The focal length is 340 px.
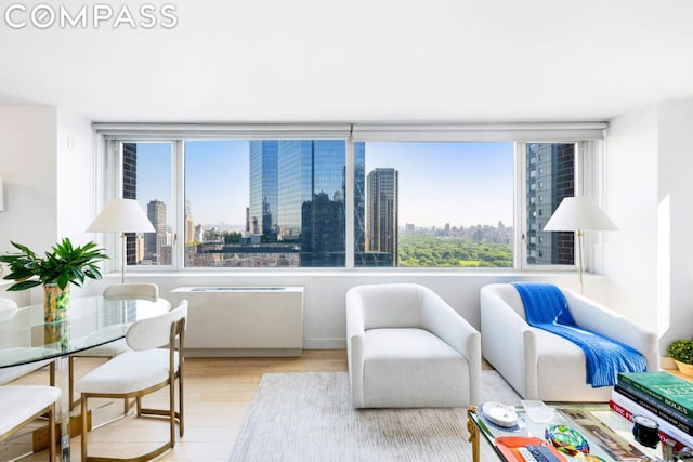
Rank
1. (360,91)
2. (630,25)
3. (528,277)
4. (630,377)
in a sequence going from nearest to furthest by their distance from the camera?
(630,377) → (630,25) → (360,91) → (528,277)

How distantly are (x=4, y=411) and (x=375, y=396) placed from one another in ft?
6.20

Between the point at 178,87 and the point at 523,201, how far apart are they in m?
3.50

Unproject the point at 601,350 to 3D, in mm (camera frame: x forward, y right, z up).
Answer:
(2287, 1724, -805)

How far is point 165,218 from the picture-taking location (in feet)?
12.2

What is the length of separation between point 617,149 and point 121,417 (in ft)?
15.6

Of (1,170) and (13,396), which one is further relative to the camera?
(1,170)

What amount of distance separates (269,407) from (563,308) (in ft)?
8.45

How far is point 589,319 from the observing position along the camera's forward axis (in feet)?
9.10

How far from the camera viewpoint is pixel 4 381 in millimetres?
2418

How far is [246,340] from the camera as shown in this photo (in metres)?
3.20

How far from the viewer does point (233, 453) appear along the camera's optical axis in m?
1.89

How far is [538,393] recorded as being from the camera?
7.57 feet

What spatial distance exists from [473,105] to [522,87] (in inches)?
18.0

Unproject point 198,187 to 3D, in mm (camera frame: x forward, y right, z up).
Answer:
(3734, -1632, 478)

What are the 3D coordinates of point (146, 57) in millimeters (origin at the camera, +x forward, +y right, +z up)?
(2180, -1287, 1116)

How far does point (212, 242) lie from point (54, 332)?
1.93 meters

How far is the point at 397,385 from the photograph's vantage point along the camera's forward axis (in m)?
2.27

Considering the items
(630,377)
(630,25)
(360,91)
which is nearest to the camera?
(630,377)

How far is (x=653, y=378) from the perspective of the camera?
1.38m

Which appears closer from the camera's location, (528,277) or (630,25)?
(630,25)

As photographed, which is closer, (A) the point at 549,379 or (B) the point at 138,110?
(A) the point at 549,379

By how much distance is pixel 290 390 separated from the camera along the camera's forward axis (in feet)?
8.52
